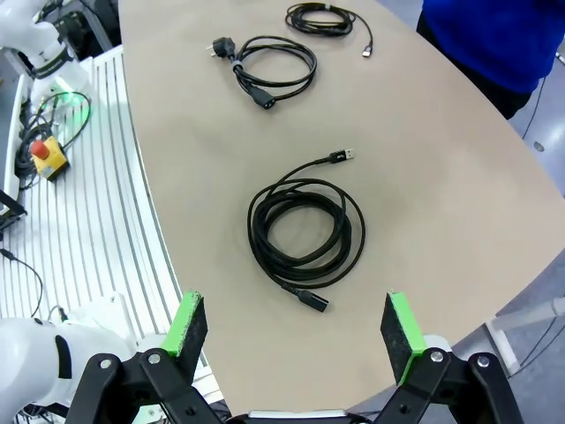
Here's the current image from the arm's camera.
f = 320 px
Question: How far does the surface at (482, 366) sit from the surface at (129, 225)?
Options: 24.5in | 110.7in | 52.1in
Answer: 24.5in

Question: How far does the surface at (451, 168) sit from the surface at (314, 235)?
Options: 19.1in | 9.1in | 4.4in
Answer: 9.1in

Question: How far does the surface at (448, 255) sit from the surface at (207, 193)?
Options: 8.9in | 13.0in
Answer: 13.0in

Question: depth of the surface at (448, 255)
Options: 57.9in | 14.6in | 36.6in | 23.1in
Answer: 14.6in

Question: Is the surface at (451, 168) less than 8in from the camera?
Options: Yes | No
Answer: No

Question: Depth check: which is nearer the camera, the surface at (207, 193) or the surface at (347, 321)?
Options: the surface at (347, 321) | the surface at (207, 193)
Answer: the surface at (347, 321)

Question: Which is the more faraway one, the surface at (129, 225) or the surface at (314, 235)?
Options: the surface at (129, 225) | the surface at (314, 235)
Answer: the surface at (129, 225)

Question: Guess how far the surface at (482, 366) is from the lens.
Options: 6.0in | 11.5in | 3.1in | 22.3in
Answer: 3.1in

